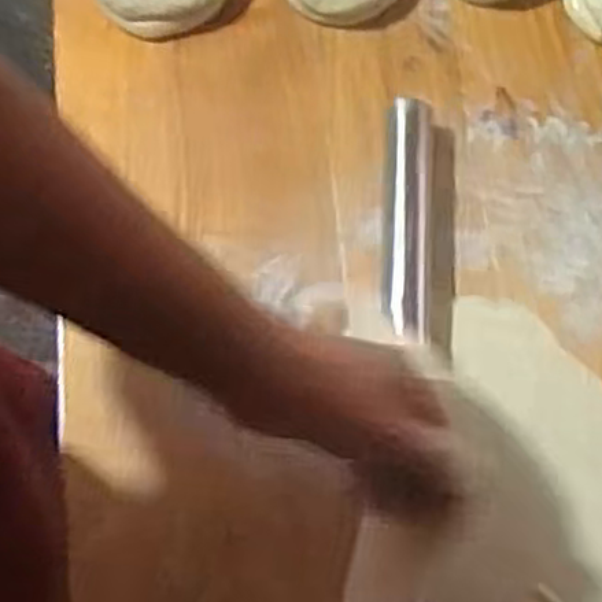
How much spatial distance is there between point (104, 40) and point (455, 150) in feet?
0.88

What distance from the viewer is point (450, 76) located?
2.279ft

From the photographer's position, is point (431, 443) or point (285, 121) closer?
point (431, 443)

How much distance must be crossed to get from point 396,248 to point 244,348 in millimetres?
226

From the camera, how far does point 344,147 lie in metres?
0.68

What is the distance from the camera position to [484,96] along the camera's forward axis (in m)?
0.68

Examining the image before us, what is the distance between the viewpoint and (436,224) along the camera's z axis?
2.148ft

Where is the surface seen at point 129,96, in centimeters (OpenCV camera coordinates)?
(-12.2, -14.6, 70.9)

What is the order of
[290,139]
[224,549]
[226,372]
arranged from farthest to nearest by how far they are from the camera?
[290,139], [224,549], [226,372]

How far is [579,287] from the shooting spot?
0.64m

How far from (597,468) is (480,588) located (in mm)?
99

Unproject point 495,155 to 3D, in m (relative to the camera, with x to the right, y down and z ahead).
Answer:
(0.133, -0.099, 0.668)

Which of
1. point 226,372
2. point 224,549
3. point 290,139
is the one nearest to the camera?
point 226,372

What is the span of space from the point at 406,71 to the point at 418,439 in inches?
12.57

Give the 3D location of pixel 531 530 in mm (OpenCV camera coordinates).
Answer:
(135, 132, 595)

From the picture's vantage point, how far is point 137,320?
455 mm

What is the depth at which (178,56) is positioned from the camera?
2.337ft

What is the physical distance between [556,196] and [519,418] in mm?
154

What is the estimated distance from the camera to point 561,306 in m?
0.64

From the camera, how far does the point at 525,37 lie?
2.308ft

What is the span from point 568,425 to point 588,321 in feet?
0.23

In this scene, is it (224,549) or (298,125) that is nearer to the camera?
(224,549)
